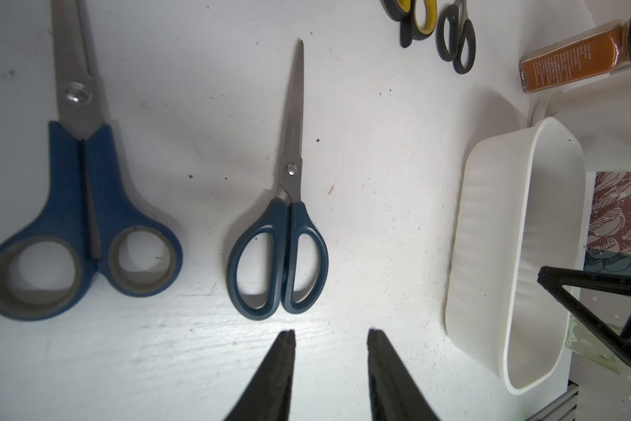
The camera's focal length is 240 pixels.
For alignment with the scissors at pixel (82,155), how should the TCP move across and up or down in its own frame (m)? Left: 0.112 meters and up: 0.059 meters.
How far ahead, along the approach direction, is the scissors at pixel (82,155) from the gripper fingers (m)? 0.042 meters.
